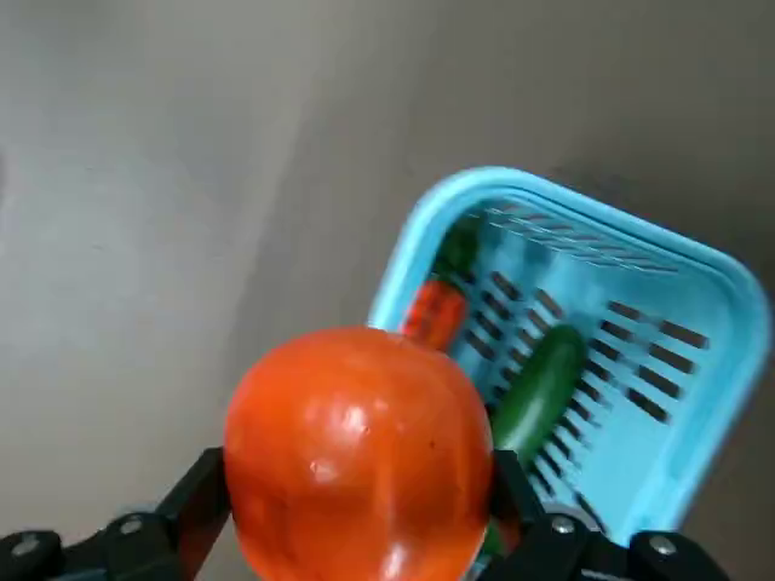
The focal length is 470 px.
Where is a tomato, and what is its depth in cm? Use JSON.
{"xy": [359, 447], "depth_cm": 11.4}
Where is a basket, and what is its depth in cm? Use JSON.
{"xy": [671, 315], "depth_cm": 30.3}
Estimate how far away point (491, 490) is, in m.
0.131
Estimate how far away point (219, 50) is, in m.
0.364
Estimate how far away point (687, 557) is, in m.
0.087
